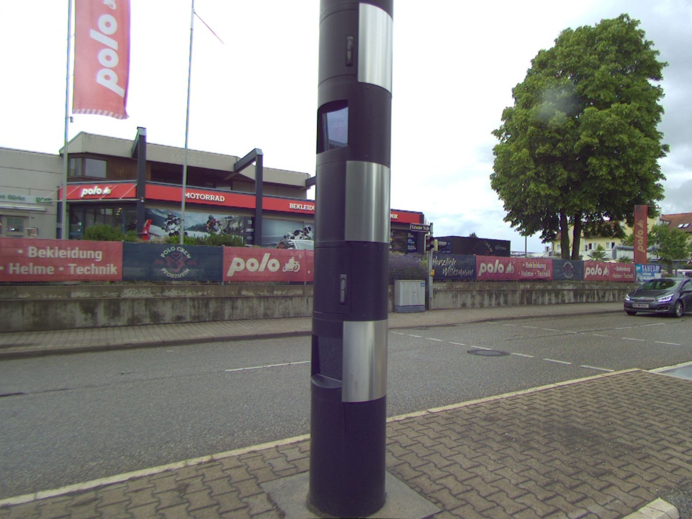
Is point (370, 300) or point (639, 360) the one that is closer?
point (370, 300)

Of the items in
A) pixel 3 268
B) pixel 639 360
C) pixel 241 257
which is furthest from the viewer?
pixel 241 257

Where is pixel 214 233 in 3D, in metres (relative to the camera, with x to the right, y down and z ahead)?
(-7.69, -1.48, 25.17)

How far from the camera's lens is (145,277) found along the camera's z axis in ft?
38.8

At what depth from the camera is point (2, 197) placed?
1127 inches

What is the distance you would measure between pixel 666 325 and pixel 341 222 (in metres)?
13.3

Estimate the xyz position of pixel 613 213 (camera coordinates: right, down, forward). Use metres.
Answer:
(20.19, -3.34, 31.56)

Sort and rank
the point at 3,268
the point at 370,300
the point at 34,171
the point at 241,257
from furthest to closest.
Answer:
the point at 34,171 > the point at 241,257 > the point at 3,268 > the point at 370,300

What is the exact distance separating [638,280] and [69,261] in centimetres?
2668

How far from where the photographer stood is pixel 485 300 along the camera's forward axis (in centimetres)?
1723

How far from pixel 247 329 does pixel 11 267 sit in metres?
5.36

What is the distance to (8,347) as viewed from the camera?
25.9 ft

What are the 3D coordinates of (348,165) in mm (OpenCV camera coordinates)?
(15, -490, 2310)

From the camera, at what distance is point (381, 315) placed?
1317 centimetres

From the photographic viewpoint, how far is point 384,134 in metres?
2.30

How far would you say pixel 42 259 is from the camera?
32.9ft

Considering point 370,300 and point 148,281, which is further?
point 148,281

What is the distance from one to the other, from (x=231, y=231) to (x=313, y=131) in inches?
1075

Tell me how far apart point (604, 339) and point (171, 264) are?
34.5ft

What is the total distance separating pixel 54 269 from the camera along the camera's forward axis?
33.3 ft

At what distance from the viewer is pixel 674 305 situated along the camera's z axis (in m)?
15.6

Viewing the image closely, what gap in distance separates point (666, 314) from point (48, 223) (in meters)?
35.5

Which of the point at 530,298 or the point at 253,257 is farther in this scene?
the point at 530,298
